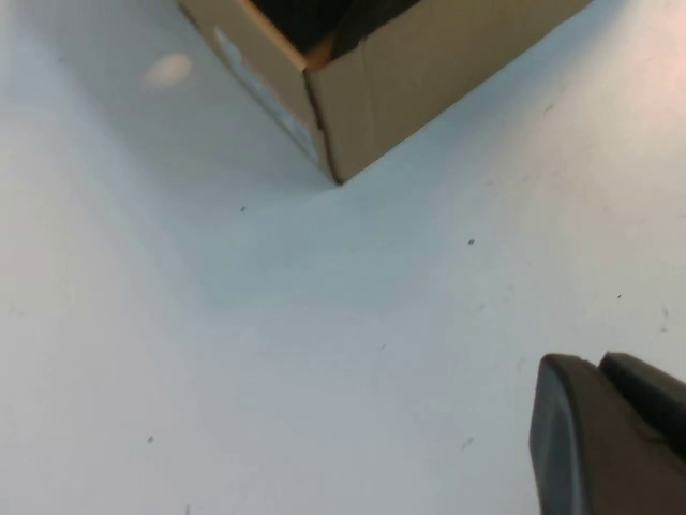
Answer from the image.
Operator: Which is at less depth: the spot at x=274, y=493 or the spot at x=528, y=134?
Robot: the spot at x=274, y=493
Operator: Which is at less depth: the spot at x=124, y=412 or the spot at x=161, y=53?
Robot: the spot at x=124, y=412
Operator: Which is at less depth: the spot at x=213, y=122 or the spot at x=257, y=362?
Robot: the spot at x=257, y=362
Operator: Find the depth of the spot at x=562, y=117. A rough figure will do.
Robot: about 452 mm
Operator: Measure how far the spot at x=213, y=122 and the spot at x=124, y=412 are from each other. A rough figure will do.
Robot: about 219 mm
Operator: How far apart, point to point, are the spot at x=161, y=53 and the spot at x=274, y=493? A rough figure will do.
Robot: about 349 mm
